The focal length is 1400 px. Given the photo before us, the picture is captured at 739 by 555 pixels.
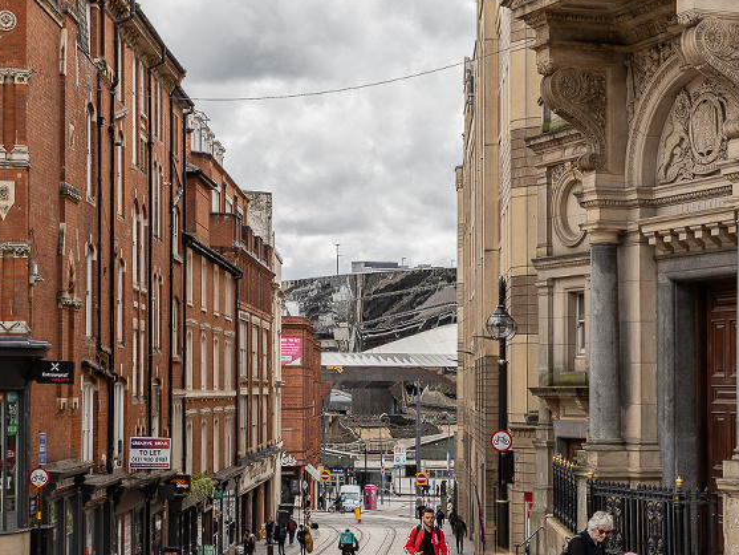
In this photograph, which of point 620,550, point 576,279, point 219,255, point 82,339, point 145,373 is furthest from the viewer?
point 219,255

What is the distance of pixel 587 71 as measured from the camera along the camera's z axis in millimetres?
16252

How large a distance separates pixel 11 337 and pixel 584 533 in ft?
60.0

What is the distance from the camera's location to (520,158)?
3022 cm

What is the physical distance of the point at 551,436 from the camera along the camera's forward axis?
26210mm

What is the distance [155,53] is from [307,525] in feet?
99.0

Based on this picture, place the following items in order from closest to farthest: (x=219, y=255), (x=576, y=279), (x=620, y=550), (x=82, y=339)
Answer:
(x=620, y=550), (x=576, y=279), (x=82, y=339), (x=219, y=255)

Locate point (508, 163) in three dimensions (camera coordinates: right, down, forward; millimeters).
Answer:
(3243, -2640, 32497)

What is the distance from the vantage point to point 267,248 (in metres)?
76.2

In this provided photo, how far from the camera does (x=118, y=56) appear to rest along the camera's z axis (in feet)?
128

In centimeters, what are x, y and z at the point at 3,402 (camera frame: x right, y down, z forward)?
(-734, 251, 2810)

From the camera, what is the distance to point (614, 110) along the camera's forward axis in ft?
53.7

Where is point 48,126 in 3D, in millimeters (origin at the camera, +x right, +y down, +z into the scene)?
(-6931, -3251, 30207)

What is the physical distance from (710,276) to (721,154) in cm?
138

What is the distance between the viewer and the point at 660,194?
15.8 meters

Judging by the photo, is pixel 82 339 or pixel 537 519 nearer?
pixel 537 519

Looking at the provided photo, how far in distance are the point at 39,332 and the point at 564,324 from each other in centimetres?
1167

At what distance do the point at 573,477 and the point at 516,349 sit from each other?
14.2m

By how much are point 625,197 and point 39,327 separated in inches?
662

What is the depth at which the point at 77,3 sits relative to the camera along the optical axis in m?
33.9

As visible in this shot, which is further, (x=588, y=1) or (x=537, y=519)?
(x=537, y=519)

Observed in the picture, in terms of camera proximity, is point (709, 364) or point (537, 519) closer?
point (709, 364)

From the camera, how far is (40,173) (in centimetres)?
2938
